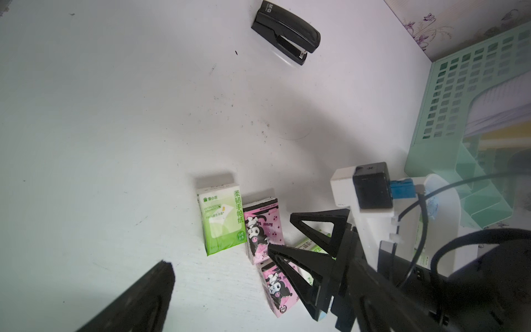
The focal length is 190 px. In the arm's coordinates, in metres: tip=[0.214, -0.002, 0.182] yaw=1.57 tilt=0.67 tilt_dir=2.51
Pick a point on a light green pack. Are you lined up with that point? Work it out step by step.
Light green pack: pixel (220, 199)
Spot straight below the gripper: (211, 215)
Error right in the picture ~ 0.010 m
Error up in the picture ~ 0.017 m
Picture right, in the arm's axes = (cos(yaw), sin(yaw)) = (cos(1.57), sin(1.57)) = (0.001, 1.000)
Picture up, in the arm's axes = (-sin(yaw), cos(yaw)) = (-1.000, 0.001)
Move = error right * picture right + error up * picture up = 0.010 * (0.001, 1.000) + 0.017 * (-1.000, 0.001) = (-0.017, 0.010) m
Target = tip + move = (0.214, -0.002) + (-0.017, 0.010) = (0.197, 0.008) m
Distance to move = sqrt((-0.017)**2 + 0.010**2) = 0.01972 m
Lined up (within 0.02 m)? 0.01972 < 0.02, so yes
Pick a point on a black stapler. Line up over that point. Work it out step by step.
Black stapler: pixel (281, 26)
Spot straight below the gripper: (211, 215)
Error right in the picture ~ 0.095 m
Error up in the picture ~ 0.249 m
Picture right, in the arm's axes = (cos(yaw), sin(yaw)) = (cos(1.57), sin(1.57)) = (0.001, 1.000)
Picture up, in the arm's axes = (-sin(yaw), cos(yaw)) = (-1.000, 0.001)
Move = error right * picture right + error up * picture up = 0.095 * (0.001, 1.000) + 0.249 * (-1.000, 0.001) = (-0.249, 0.095) m
Target = tip + move = (0.214, -0.002) + (-0.249, 0.095) = (-0.035, 0.093) m
Distance to move = sqrt((-0.249)**2 + 0.095**2) = 0.267 m
Already lined up (within 0.02 m)? 0.267 >= 0.02, so no
